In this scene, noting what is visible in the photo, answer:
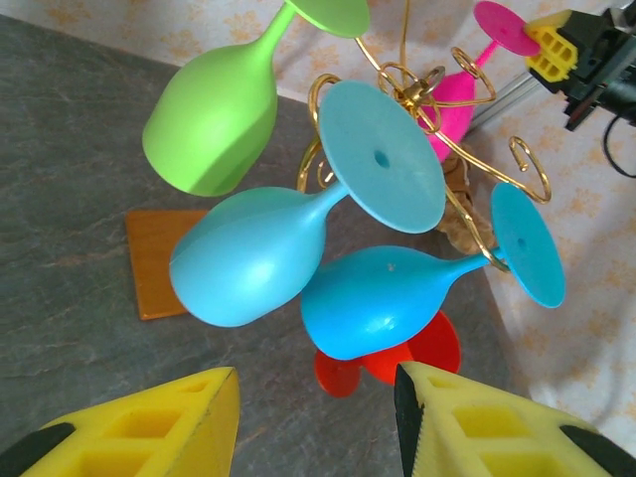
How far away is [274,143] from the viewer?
63.1 centimetres

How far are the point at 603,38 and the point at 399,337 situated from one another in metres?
0.34

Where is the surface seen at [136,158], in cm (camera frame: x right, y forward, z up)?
(-21.9, 48.3, 10.0)

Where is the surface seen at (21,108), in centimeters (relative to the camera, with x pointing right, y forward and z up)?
(-32.3, 42.8, 14.4)

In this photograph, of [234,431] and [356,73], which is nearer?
[234,431]

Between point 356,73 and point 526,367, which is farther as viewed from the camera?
point 526,367

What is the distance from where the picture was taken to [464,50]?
0.69 meters

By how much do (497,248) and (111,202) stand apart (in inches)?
15.96

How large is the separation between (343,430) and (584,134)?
0.68m

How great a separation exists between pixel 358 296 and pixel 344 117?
14.3cm

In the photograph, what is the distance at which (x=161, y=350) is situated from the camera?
0.41 meters

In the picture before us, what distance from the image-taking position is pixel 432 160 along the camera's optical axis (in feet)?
0.63

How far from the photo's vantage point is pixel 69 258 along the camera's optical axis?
0.40 metres

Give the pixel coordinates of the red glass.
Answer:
[338, 376]

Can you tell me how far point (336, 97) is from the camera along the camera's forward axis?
0.533 ft

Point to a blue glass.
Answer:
(378, 303)

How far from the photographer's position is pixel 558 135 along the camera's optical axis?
0.75 meters

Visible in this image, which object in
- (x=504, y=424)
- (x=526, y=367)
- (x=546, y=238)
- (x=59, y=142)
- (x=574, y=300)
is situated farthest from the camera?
(x=526, y=367)

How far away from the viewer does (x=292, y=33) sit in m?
0.58
